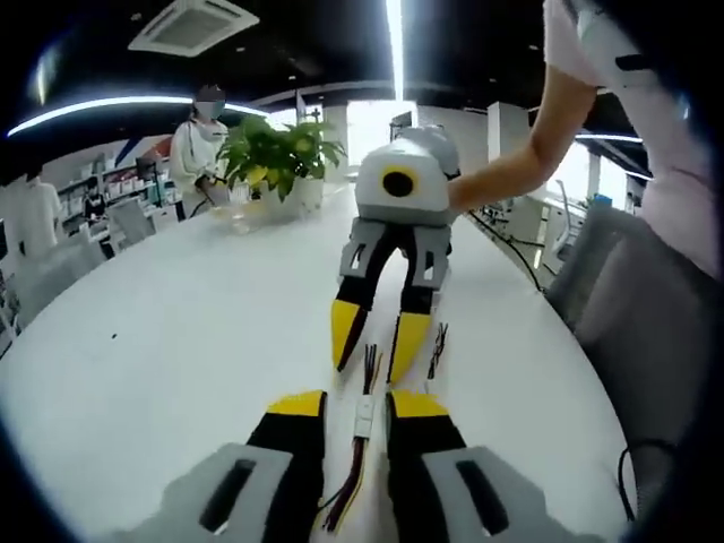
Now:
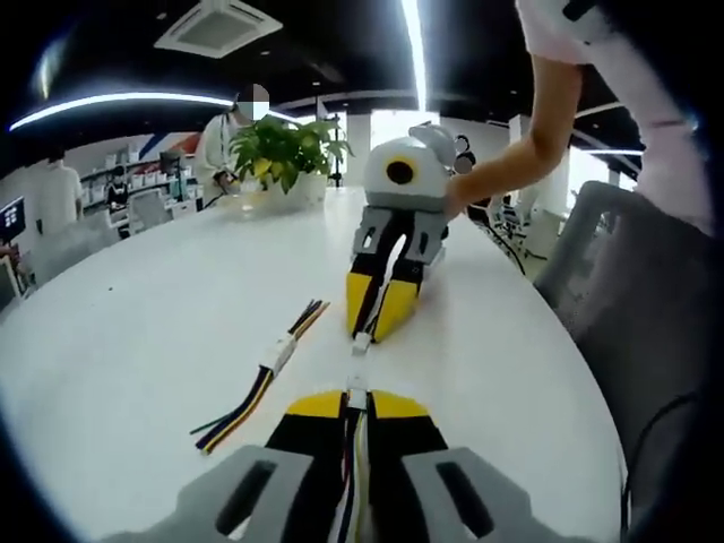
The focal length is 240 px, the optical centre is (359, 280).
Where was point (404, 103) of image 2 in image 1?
[381, 93]
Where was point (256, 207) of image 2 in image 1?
[248, 217]
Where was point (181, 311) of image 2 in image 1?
[215, 368]
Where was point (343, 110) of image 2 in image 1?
[318, 103]
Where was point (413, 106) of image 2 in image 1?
[390, 96]
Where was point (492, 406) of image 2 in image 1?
[539, 422]
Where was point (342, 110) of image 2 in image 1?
[317, 103]
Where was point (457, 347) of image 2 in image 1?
[504, 375]
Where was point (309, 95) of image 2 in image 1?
[284, 89]
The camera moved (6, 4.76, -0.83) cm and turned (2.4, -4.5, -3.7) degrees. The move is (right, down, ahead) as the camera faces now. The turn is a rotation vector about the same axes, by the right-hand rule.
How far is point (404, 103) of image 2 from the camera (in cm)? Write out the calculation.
Same point in image 1: (381, 93)
Lens distortion: too large to triangulate
Depth ≈ 424.0 cm
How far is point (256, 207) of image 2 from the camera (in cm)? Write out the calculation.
Same point in image 1: (248, 217)
Lens distortion: too large to triangulate
Depth ≈ 64.2 cm
